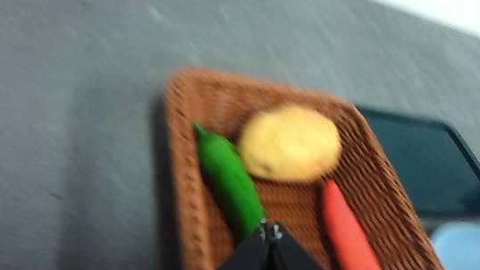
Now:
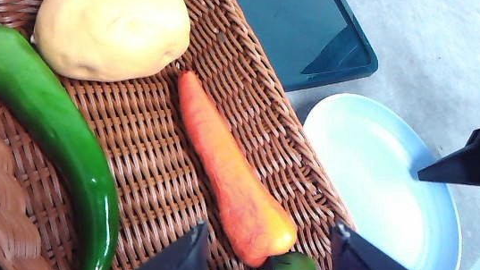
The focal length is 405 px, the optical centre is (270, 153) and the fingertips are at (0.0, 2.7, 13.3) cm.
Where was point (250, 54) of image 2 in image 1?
[385, 175]
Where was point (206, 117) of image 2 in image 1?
[343, 217]
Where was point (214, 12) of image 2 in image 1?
[358, 146]
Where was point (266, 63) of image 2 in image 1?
[398, 182]
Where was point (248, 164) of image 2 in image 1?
[377, 262]
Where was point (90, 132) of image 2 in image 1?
[263, 209]
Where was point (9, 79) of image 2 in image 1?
[219, 166]
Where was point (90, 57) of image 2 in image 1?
[271, 161]
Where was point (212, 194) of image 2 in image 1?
out of view
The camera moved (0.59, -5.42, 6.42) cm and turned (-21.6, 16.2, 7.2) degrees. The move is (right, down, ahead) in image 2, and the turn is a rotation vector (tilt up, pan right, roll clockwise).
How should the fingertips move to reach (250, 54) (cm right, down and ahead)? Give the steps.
Match in image 1: (385, 175)
Lens distortion: small
Without the rotation = (385, 175) rotated by (21.6, -16.2, -7.2) degrees = (262, 11)
Parallax in y = 11 - 54 = -43 px
Pixels from centre = 11 - 153 = -142 px
Depth = (focal length × move down - pixels from centre × move ahead) / parallax = (405 × (-5.42) - (-142) × 6.42) / (-43) = (-2195.1 - (-911.64)) / (-43) = -1283.46 / (-43) = 29.8 cm
Right of the camera = (x - centre x) × depth / focal length = (250 - 270) × 29.8 / 405 = -1.5 cm
Down from the camera = (y - centre y) × depth / focal length = (54 - 153) × 29.8 / 405 = -7.3 cm
Offset = (right, down, depth) - fingertips = (-1.5, -7.3, 29.8) - (0.0, 2.7, 13.3) = (-1.5, -10.0, 16.5) cm
Between the fingers? no
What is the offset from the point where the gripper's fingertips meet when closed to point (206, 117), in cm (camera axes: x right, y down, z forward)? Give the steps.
Match in image 1: (343, 217)
Lens distortion: small
Without the rotation = (343, 217) rotated by (21.6, -16.2, -7.2) degrees = (224, 59)
Parallax in y = 59 - 117 = -58 px
Pixels from centre = 59 - 153 = -94 px
Depth = (focal length × move down - pixels from centre × move ahead) / parallax = (405 × (-5.42) - (-94) × 6.42) / (-58) = (-2195.1 - (-603.48)) / (-58) = -1591.62 / (-58) = 27.4 cm
Right of the camera = (x - centre x) × depth / focal length = (206 - 270) × 27.4 / 405 = -4.3 cm
Down from the camera = (y - centre y) × depth / focal length = (117 - 153) × 27.4 / 405 = -2.4 cm
Offset = (right, down, depth) - fingertips = (-4.3, -2.4, 27.4) - (0.0, 2.7, 13.3) = (-4.3, -5.1, 14.1) cm
Between the fingers? no
